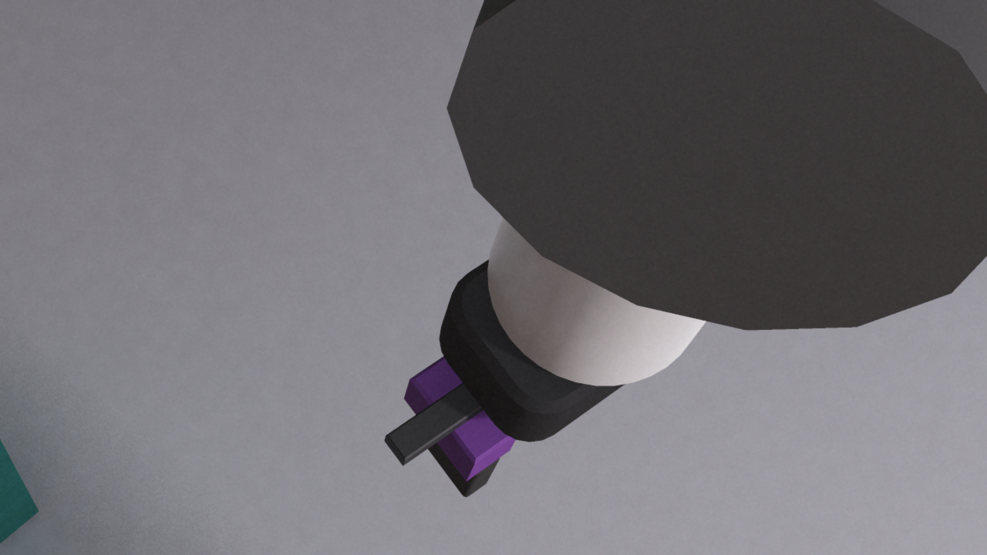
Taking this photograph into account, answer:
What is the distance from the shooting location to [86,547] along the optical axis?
5.473 ft

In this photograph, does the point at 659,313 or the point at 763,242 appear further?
the point at 659,313

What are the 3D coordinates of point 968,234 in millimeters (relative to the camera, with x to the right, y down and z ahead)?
(72, -6, 240)

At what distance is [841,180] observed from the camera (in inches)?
9.37

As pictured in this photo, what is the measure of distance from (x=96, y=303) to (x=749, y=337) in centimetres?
75.1

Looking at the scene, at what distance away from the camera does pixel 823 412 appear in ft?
5.768

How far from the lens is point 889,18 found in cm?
20.9

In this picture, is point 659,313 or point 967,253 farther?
point 659,313

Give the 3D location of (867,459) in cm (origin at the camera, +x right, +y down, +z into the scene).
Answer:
(40.5, 19.7, 172.5)

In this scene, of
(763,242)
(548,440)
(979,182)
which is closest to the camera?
(979,182)

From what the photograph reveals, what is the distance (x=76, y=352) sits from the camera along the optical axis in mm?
1803

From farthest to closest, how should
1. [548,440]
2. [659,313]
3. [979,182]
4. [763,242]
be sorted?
[548,440] > [659,313] > [763,242] > [979,182]

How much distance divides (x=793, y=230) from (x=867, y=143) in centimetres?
2.5

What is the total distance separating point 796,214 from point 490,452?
18.9 cm

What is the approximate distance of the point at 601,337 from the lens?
36.1 centimetres

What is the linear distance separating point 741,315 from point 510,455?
146.7 centimetres

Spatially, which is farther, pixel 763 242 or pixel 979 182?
pixel 763 242

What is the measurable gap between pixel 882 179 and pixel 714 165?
2.5 centimetres

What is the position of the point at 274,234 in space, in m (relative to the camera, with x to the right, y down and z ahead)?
(-0.261, -0.051, 1.895)

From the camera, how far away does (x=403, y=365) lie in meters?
1.792

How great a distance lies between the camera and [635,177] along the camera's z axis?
250mm

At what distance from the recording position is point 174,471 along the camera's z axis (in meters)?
1.718

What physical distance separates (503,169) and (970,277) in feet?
5.560
